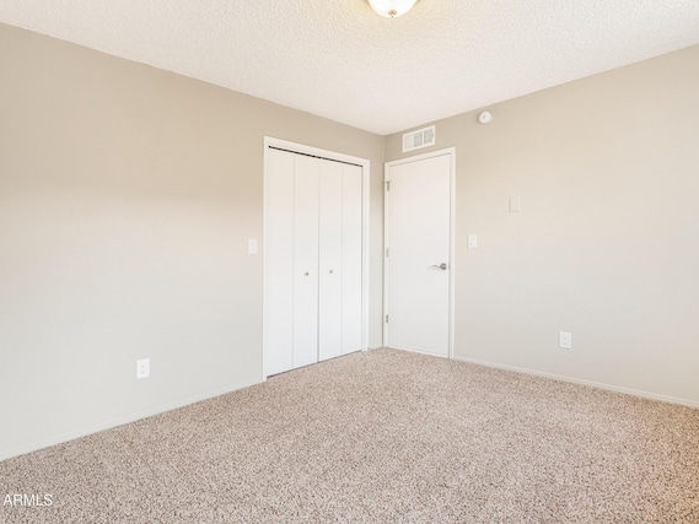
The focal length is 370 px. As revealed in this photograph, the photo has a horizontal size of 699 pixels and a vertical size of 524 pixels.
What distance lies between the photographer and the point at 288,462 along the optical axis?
1.85m

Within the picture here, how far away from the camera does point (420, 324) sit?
380 cm

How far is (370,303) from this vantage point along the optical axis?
13.1 feet

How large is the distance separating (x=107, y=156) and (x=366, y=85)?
1794 millimetres

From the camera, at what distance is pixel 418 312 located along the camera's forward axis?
3.81 metres

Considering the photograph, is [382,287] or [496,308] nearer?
[496,308]

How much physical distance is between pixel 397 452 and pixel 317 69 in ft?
7.91

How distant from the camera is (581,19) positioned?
1.98 meters

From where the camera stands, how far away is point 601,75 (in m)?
2.63

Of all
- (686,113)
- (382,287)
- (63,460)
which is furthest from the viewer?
(382,287)

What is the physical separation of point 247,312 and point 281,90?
5.69 ft

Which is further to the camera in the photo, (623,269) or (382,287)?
(382,287)

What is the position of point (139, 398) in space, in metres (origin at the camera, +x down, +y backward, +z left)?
(0.87, -2.41, 1.34)

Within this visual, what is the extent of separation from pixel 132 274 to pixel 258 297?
3.04 feet

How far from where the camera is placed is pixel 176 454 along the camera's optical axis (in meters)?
1.94

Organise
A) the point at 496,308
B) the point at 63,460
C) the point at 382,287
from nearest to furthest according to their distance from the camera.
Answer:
the point at 63,460 < the point at 496,308 < the point at 382,287

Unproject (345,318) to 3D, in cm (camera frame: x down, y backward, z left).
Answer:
(57, -380, 3)

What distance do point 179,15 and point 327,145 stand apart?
1712mm

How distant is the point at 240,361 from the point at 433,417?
4.96 feet

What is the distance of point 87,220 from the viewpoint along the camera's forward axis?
7.28 feet

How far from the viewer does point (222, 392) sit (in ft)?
9.24

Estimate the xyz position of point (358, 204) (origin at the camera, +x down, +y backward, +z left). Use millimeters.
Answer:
(-599, -3872, -92)
